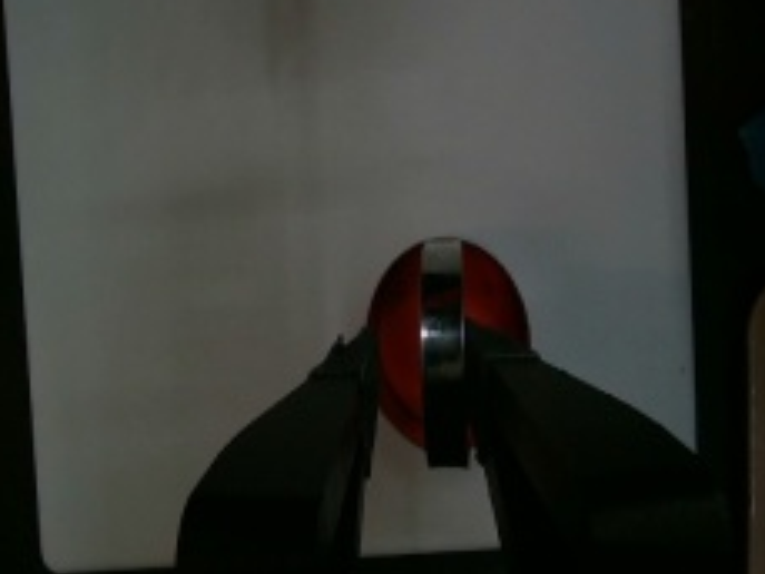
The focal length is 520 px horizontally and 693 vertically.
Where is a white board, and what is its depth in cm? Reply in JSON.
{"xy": [158, 165], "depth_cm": 21.9}
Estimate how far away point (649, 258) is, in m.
0.21
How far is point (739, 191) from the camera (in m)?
0.21
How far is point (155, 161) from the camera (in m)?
0.22
